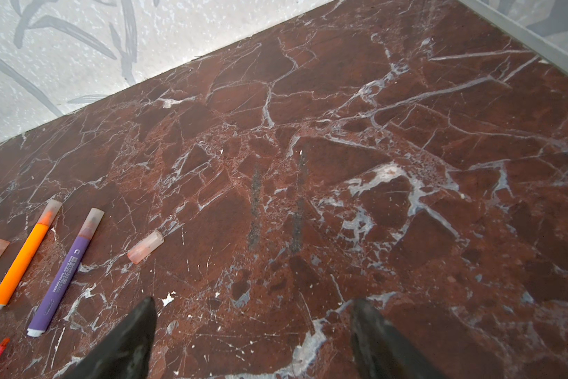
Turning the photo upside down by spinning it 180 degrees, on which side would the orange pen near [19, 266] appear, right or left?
right
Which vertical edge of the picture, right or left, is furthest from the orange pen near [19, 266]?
right
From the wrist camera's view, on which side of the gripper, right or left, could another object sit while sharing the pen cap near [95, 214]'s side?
left
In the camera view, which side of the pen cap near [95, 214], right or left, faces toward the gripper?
right
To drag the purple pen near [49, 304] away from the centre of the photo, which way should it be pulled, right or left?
left
